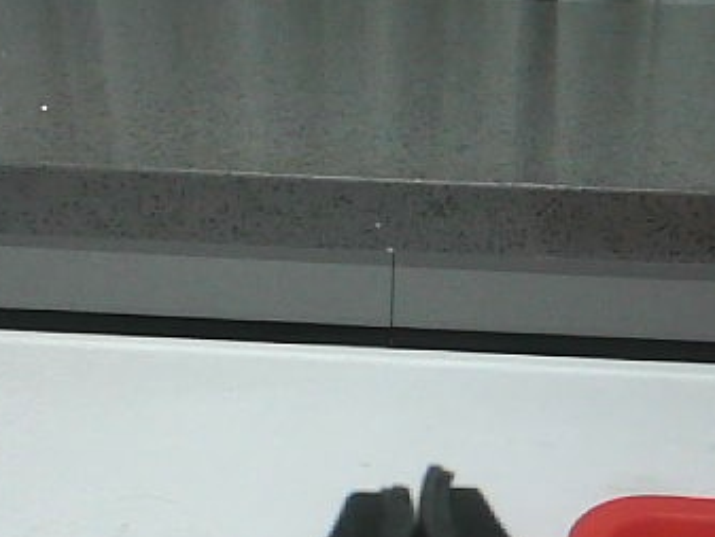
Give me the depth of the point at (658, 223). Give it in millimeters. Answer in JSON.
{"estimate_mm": 522}
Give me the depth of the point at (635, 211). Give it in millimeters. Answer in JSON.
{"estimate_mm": 521}
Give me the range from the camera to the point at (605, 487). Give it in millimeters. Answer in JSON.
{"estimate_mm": 448}
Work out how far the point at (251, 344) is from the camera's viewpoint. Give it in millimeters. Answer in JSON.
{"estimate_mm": 575}
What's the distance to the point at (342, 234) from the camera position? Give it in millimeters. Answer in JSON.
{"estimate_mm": 547}
